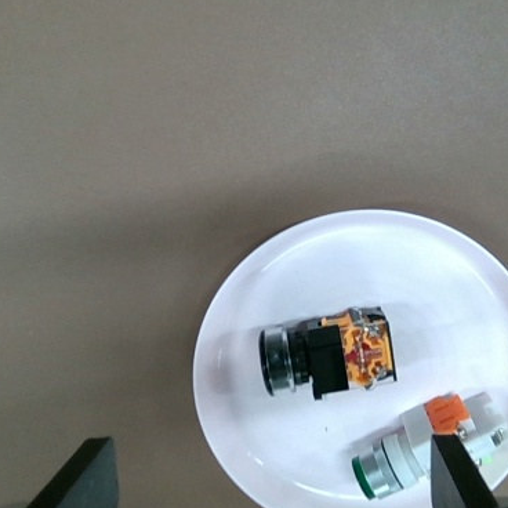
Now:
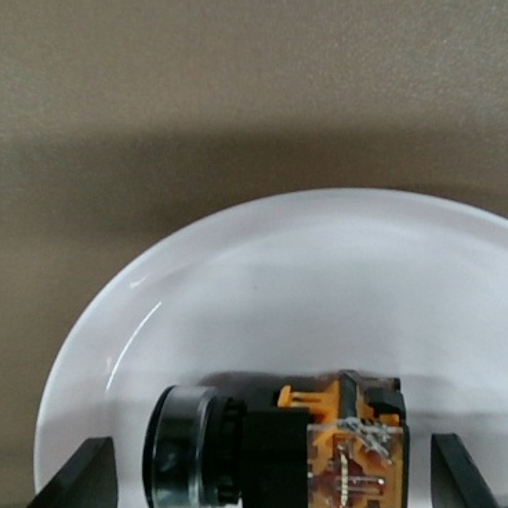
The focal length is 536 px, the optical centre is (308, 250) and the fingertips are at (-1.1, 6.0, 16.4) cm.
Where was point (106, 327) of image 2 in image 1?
[224, 305]
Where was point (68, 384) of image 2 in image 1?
[207, 338]
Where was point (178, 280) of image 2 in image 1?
[255, 275]
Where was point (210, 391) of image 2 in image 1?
[284, 328]
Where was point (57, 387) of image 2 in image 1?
[202, 341]
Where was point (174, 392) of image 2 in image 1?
[267, 332]
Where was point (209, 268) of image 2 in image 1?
[271, 265]
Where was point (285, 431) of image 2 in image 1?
[328, 336]
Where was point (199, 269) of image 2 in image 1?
[266, 267]
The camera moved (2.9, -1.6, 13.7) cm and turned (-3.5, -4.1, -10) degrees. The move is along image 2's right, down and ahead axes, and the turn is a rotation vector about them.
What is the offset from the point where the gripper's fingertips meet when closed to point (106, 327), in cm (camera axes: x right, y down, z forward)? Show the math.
In image 1: (224, 305)
Lens distortion: small
Without the rotation = (224, 305) rotated by (3.5, 4.1, 10) degrees = (258, 260)
Disparity in x = 258 - 106 = 152 px
Pixels from centre = 258 - 308 = -50 px
Depth = (focal length * move right - pixels from centre * move ahead) / disparity = (536 * 2.9 - (-50) * 13.7) / 152 = (1554.4 - (-685)) / 152 = 2239.4 / 152 = 14.7 cm
Right of the camera = (x - centre x) * depth / focal length = (106 - 308) * 14.7 / 536 = -5.5 cm
Down from the camera = (y - centre y) * depth / focal length = (327 - 250) * 14.7 / 536 = 2.1 cm
Offset = (right, down, depth) - fingertips = (-5.5, 2.1, 14.7) - (-1.1, 6.0, 16.4) = (-4.4, -3.9, -1.7) cm
Would closing now pinch that exact spot? no
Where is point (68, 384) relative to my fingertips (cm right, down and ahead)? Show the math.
In image 1: (207, 338)
Lens distortion: small
Without the rotation = (207, 338) rotated by (3.5, 4.1, 10) degrees = (236, 289)
Disparity in x = 236 - 68 = 168 px
Pixels from centre = 236 - 308 = -72 px
Depth = (focal length * move right - pixels from centre * move ahead) / disparity = (536 * 2.9 - (-72) * 13.7) / 168 = (1554.4 - (-986.4)) / 168 = 2540.8 / 168 = 15.1 cm
Right of the camera = (x - centre x) * depth / focal length = (68 - 308) * 15.1 / 536 = -6.8 cm
Down from the camera = (y - centre y) * depth / focal length = (384 - 250) * 15.1 / 536 = 3.8 cm
Offset = (right, down, depth) - fingertips = (-6.8, 3.8, 15.1) - (-1.1, 6.0, 16.4) = (-5.7, -2.2, -1.3) cm
Would closing now pinch that exact spot? no
